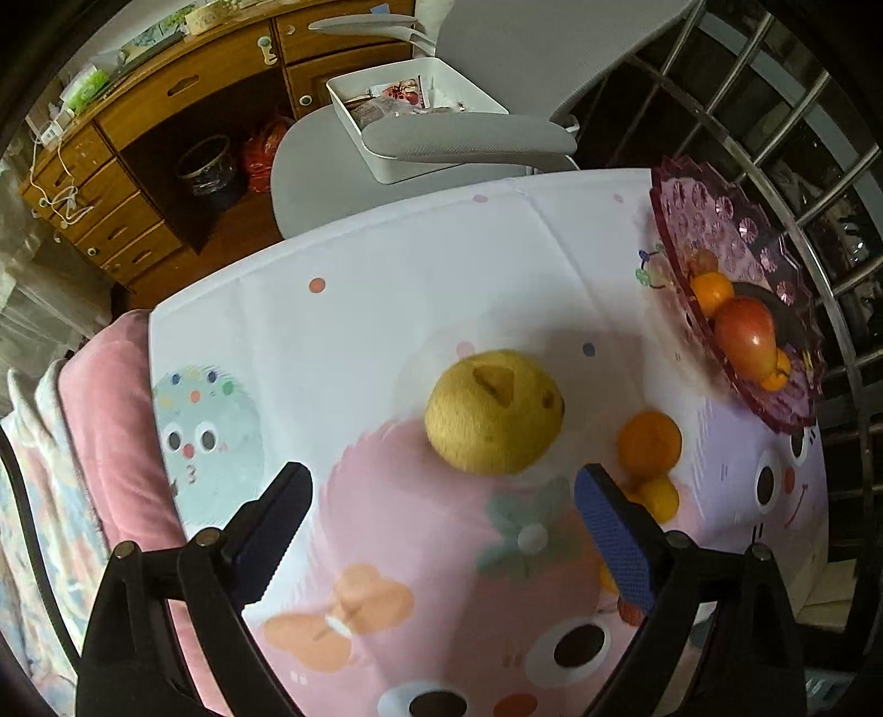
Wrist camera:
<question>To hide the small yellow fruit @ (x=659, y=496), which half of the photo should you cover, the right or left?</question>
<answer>right</answer>
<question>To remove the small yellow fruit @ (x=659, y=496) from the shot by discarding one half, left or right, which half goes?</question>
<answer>right</answer>
